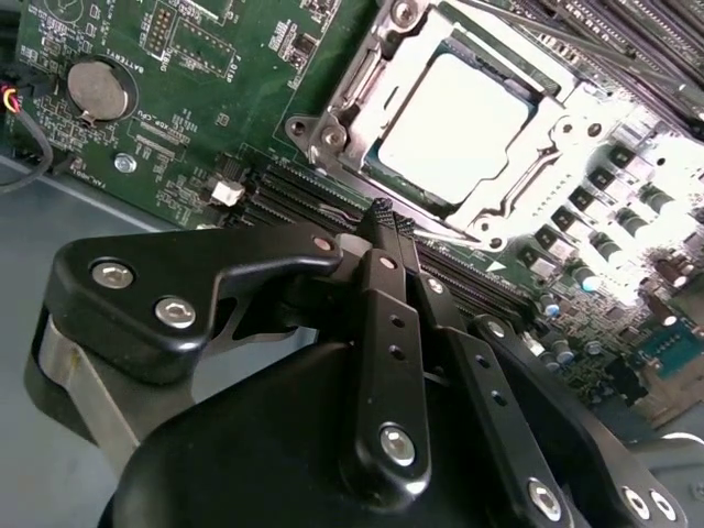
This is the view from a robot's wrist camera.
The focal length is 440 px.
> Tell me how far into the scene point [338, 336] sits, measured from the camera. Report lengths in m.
0.107 metres
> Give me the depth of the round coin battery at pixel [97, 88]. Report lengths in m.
0.149 metres
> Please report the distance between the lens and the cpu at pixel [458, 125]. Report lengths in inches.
6.0 inches
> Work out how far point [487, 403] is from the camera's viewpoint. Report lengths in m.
0.079 metres
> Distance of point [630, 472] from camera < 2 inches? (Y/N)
N
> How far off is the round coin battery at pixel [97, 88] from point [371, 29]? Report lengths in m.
0.096 metres
